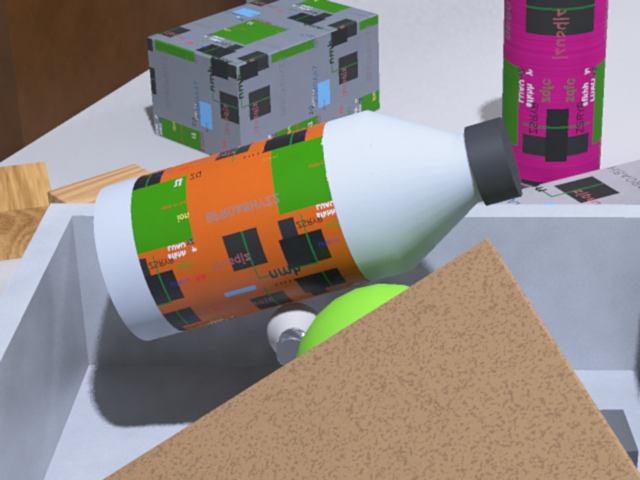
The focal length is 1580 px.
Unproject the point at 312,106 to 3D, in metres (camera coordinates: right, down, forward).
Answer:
(-0.004, -0.077, 0.905)

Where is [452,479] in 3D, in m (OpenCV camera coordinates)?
(0.031, 0.057, 0.373)

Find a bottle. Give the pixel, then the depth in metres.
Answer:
[291, 217], 0.560 metres

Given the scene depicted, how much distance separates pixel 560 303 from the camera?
656 mm

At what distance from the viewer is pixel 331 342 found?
1.382ft

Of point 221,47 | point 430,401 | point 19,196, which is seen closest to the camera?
point 430,401

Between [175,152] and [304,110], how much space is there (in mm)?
77

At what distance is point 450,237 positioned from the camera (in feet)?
2.119

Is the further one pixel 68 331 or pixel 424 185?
pixel 68 331

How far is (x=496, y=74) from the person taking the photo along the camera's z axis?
3.270 ft

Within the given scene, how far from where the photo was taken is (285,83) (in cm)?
88.3

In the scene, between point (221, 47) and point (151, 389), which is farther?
point (221, 47)

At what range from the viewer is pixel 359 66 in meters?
0.925

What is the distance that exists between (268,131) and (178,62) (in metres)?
0.064

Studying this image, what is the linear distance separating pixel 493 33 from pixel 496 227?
447 mm

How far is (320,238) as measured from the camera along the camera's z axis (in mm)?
560

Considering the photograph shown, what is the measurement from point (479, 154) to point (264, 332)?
15.5cm

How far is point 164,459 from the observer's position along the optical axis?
1.387 feet
